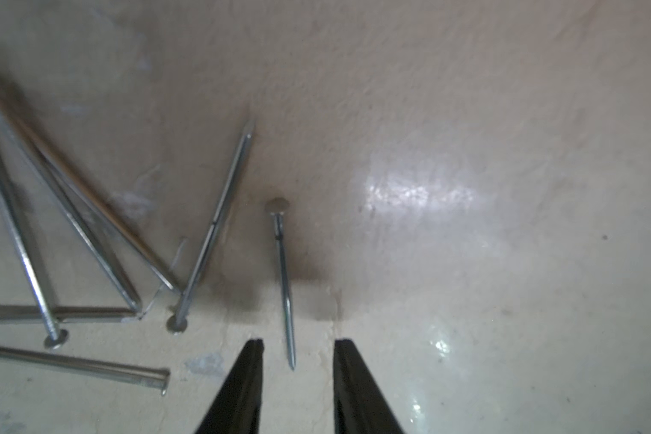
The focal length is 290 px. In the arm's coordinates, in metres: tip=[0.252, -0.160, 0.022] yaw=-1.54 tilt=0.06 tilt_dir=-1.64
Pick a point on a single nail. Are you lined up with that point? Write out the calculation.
Single nail: pixel (282, 280)
Where the gripper would land: (302, 326)
Gap right in the picture ≈ -0.006 m
Gap up in the picture ≈ 0.021 m
Picture right, in the arm's axes = (cos(yaw), sin(yaw)) = (cos(-1.54), sin(-1.54)) = (0.031, -1.000)
Picture up, in the arm's axes = (-sin(yaw), cos(yaw)) = (1.000, 0.031)
Move = gap right * picture right + gap up * picture up = -0.006 * (0.031, -1.000) + 0.021 * (1.000, 0.031) = (0.021, 0.007) m
Goal = tip + move = (0.252, -0.160) + (0.021, 0.007) = (0.273, -0.153) m
Distance to move = sqrt(0.021^2 + 0.007^2) = 0.022 m
Lined up (within 0.02 m)? 0.022 >= 0.02, so no
